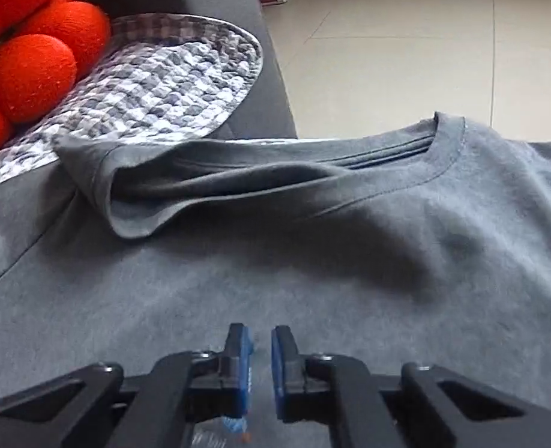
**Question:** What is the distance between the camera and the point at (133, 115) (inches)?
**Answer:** Depth: 18.3 in.

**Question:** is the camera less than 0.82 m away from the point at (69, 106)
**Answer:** Yes.

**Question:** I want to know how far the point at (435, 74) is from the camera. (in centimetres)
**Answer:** I'd estimate 105.7 cm.

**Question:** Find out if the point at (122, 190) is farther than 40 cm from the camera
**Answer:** No.

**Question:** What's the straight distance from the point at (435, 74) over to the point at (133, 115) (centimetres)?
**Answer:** About 86.4 cm apart.

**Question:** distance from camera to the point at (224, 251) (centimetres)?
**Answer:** 22.3 cm.

